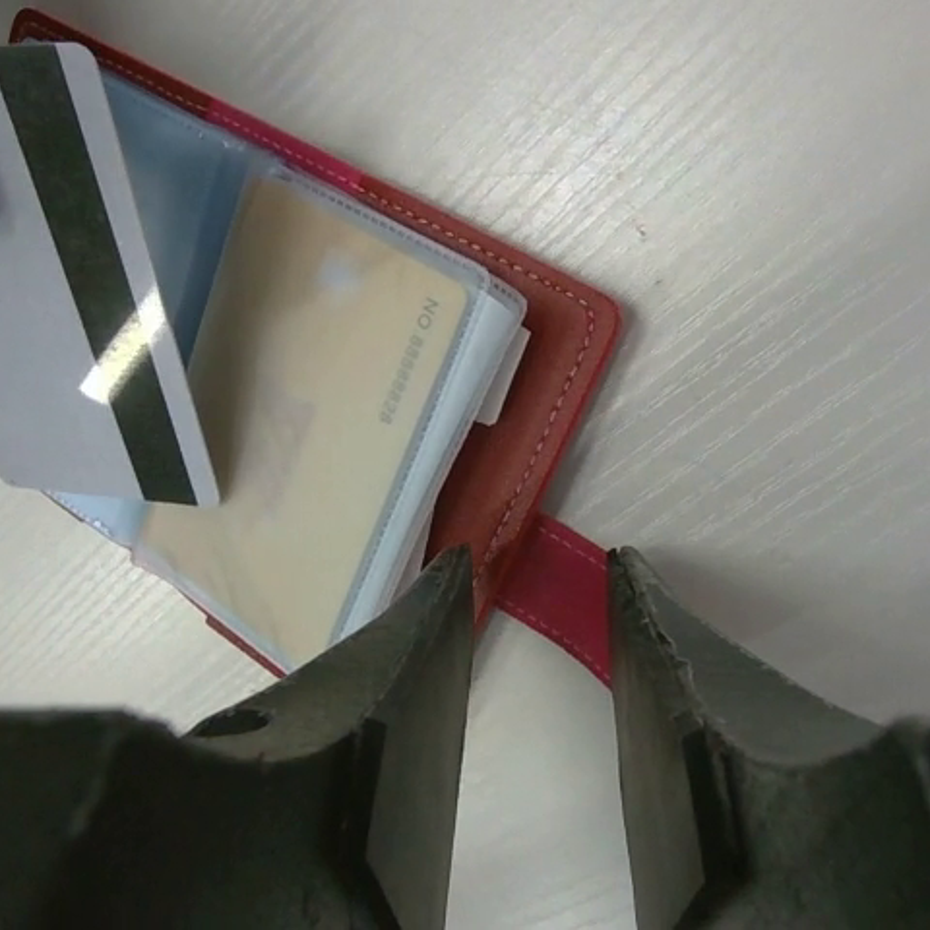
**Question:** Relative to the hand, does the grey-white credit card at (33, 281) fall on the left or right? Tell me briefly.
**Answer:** Left, no doubt.

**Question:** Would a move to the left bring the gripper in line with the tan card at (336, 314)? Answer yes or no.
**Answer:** yes

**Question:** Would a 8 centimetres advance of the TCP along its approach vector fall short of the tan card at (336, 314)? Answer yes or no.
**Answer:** no

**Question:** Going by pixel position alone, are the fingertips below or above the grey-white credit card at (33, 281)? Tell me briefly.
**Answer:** The fingertips appear below the grey-white credit card at (33, 281) in the image.

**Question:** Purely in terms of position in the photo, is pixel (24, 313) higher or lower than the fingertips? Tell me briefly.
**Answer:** Pixel (24, 313) is higher in the photo.

